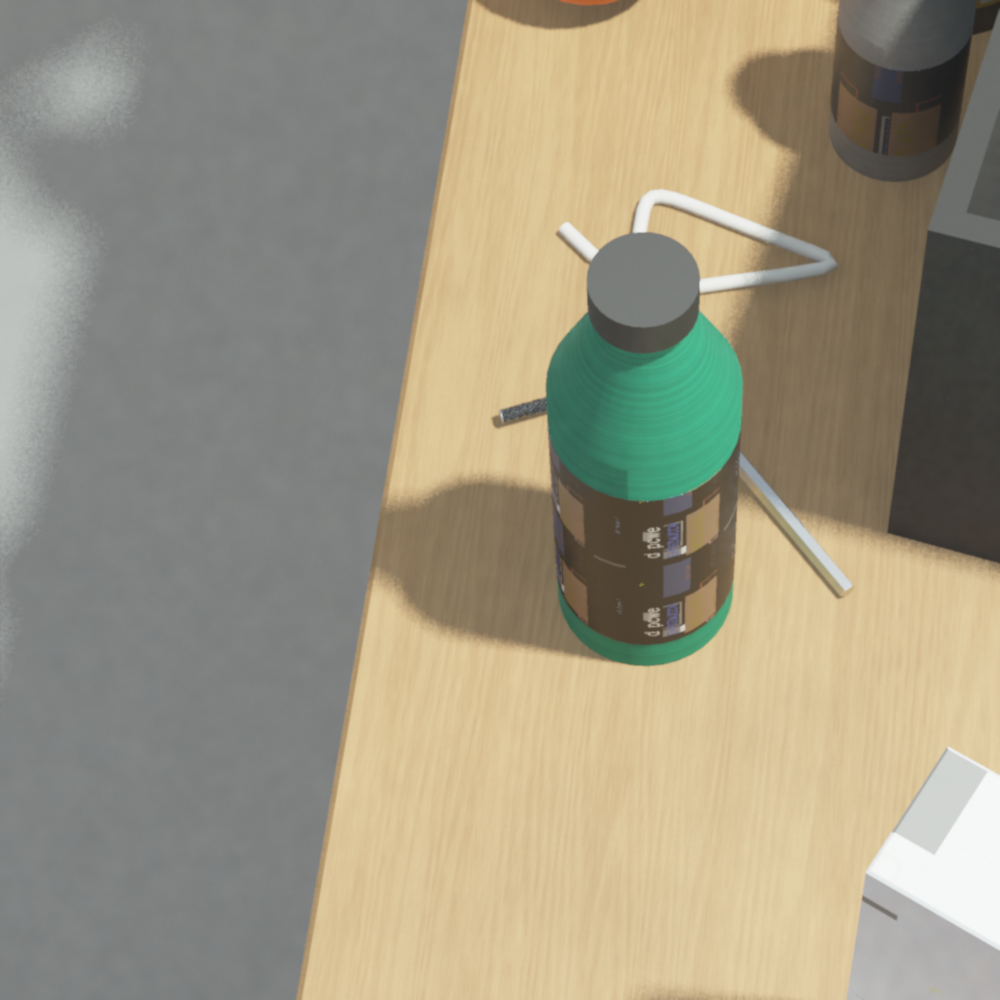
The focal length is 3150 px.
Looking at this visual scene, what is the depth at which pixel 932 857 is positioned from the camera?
73.9 cm

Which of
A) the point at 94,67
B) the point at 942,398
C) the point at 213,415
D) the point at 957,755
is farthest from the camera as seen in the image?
the point at 94,67

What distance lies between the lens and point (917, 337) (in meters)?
0.887

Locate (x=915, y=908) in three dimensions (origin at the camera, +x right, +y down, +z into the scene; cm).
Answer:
(9.7, 9.6, 73.8)

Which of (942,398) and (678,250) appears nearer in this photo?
(678,250)

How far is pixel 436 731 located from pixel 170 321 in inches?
40.33

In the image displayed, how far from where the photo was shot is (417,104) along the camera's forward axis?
2026mm

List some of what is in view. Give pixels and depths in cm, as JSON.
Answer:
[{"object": "bottle", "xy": [644, 458], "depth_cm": 86.1}]

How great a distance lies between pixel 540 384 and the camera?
3.351 ft

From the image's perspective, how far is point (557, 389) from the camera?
34.21 inches

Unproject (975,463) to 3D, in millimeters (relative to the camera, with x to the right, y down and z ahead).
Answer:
(141, -11, 936)

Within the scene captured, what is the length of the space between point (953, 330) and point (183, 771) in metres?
0.997

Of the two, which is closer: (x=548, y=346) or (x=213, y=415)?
(x=548, y=346)

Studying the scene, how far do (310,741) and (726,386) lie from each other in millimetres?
976

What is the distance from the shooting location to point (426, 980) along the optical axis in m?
0.924

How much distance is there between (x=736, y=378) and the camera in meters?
0.871

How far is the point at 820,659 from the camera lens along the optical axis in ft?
3.179

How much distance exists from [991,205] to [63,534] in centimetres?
104.2
